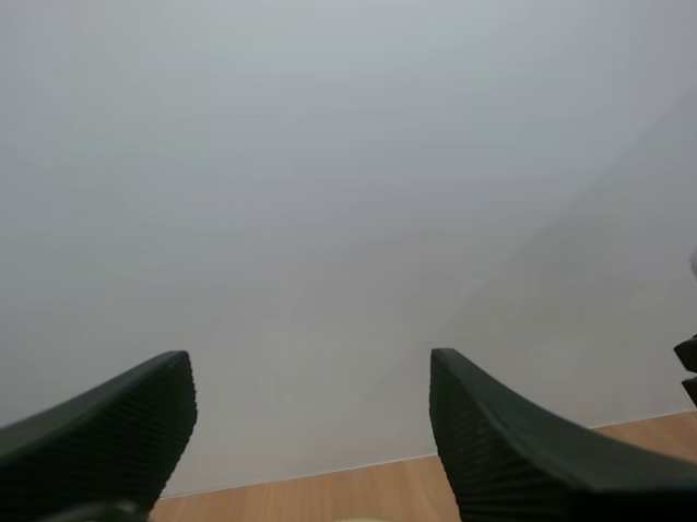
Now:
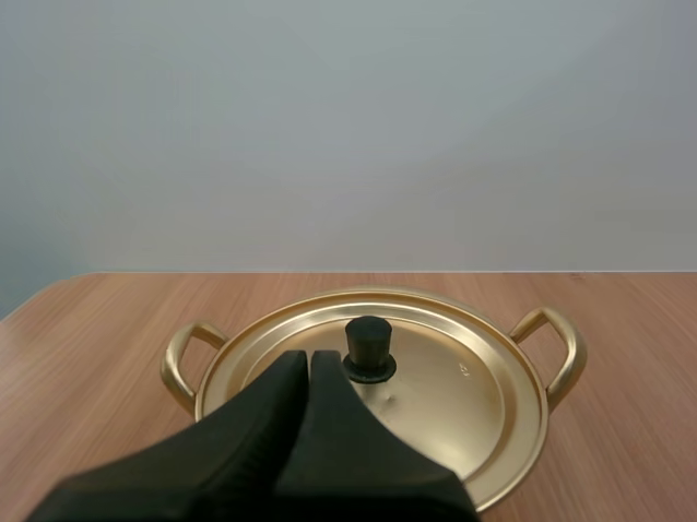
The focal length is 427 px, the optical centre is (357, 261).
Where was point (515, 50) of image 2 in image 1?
[424, 300]
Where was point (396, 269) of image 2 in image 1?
[365, 464]
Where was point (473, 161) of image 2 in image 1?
[410, 375]
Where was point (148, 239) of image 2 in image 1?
hidden
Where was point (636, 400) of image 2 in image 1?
out of view
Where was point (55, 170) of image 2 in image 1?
hidden
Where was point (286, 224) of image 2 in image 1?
[267, 443]
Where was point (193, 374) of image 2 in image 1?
out of view
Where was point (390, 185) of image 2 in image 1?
[348, 402]
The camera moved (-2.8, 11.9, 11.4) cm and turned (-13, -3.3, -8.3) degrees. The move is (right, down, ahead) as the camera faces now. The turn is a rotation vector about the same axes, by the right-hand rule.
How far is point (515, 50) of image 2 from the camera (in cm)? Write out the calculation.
Same point in image 1: (424, 300)
Lens distortion: small
Corrected for the turn = (424, 300) rotated by (13, 3.3, 8.3) degrees = (450, 214)
Parallax in y = 214 - 50 = 164 px
Pixels from centre = 214 - 261 = -47 px
Depth = (focal length * move down - pixels from centre * move ahead) / parallax = (427 * 11.9 - (-47) * 11.4) / 164 = (5081.3 - (-535.8)) / 164 = 5617.1 / 164 = 34.3 cm
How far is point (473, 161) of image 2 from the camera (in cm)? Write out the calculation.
Same point in image 1: (410, 375)
Lens distortion: small
Corrected for the turn = (410, 375) rotated by (13, 3.3, 8.3) degrees = (423, 284)
Parallax in y = 284 - 161 = 123 px
Pixels from centre = 284 - 261 = 23 px
Depth = (focal length * move down - pixels from centre * move ahead) / parallax = (427 * 11.9 - 23 * 11.4) / 123 = (5081.3 - 262.2) / 123 = 4819.1 / 123 = 39.2 cm
